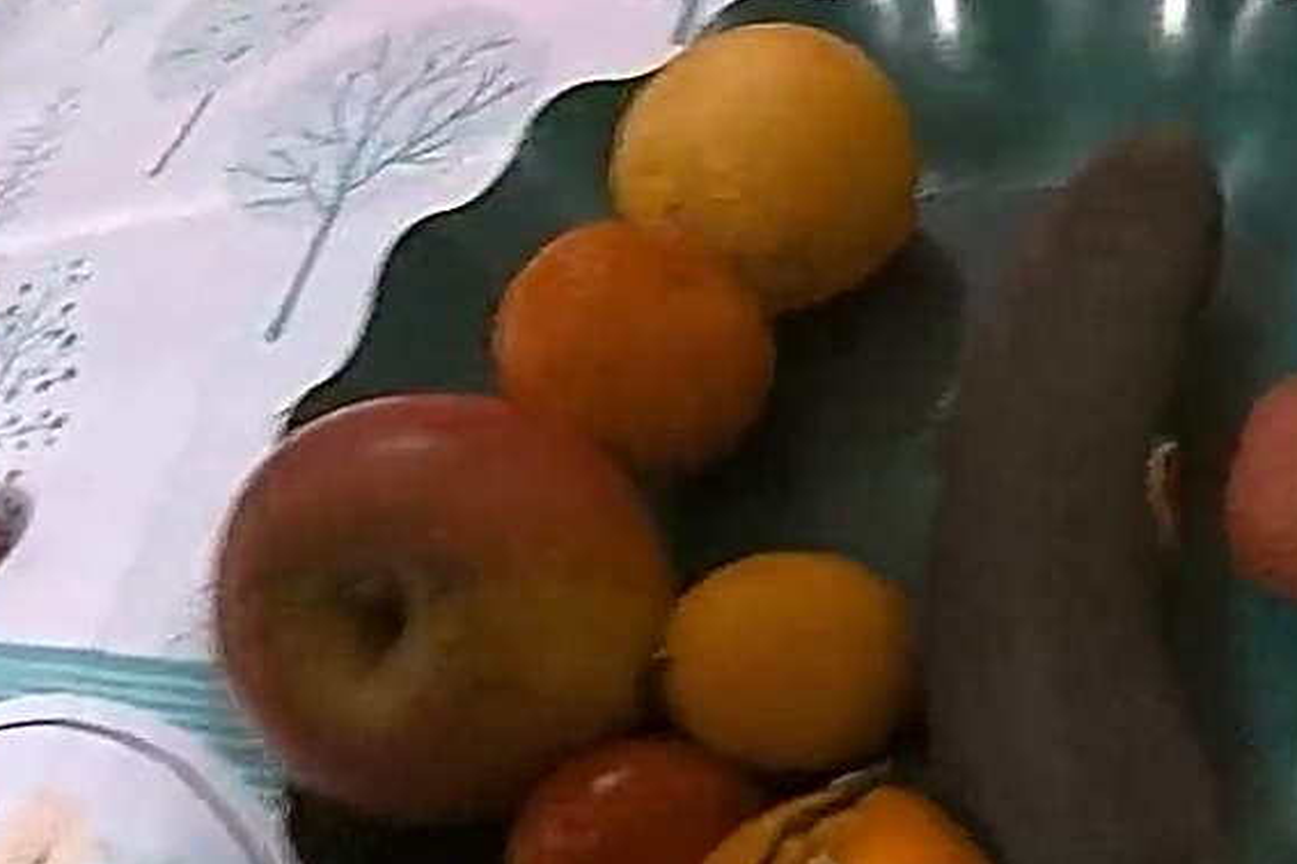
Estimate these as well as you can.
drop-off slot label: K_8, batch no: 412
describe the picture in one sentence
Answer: Several round fruits in red, orange and yellow and a long dark curved object sit on a dark green surface with a wavy edge, next to a pale cloth printed with trees.
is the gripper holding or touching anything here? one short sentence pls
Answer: I can't see the gripper clearly holding or touching anything.
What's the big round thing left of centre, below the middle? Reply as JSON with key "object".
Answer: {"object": "apple"}
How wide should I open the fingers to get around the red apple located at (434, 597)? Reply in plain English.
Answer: A grasp on the red apple located at (434, 597) requires a jaw opening of about 6.4 cm.
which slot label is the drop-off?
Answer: Slot K_8
